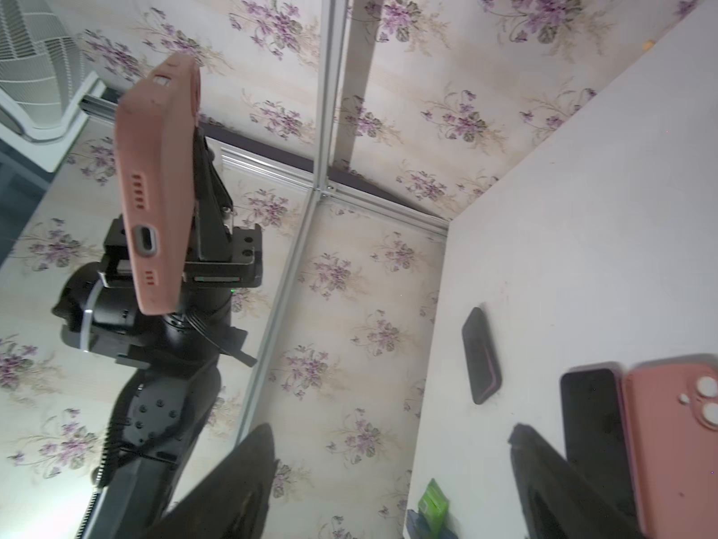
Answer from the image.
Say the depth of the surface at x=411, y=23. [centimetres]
45.6 cm.
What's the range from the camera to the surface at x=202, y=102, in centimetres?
76.8 cm.
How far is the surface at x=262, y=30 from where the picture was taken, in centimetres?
55.3 cm.
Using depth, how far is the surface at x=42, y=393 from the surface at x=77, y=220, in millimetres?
336 mm.
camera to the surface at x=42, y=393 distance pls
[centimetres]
65.0 cm.
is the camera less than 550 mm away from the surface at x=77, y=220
No.
